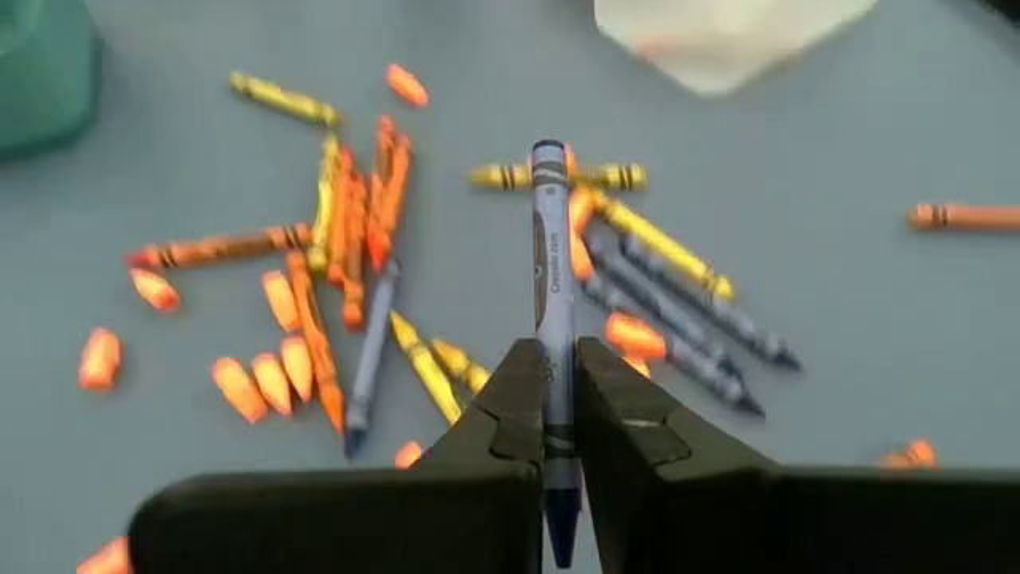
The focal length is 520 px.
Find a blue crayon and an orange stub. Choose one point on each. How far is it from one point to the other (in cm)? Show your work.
Blue crayon: pixel (362, 391), depth ≈ 20.6 cm
Orange stub: pixel (101, 356), depth ≈ 21.8 cm
Offset across the image ≈ 11.5 cm
Depth offset = 21.8 − 20.6 = 1.2 cm
Total distance = √(offset across the image² + depth offset²) = √(11.5² + 1.2²) = 11.6 cm
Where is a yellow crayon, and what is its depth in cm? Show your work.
Location: (625, 220)
Opposite edges: (594, 197), (732, 296)
Size in the image = √((732 − 594)² + (296 − 197)²) = 170 px
Physical size ≈ 8.1 cm
Distance from the camera = focal length × physical size / size in the image = 520 × 8.1 / 170 = 24.8 cm
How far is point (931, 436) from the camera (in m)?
0.197
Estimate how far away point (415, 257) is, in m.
0.252
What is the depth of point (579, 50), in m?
0.341
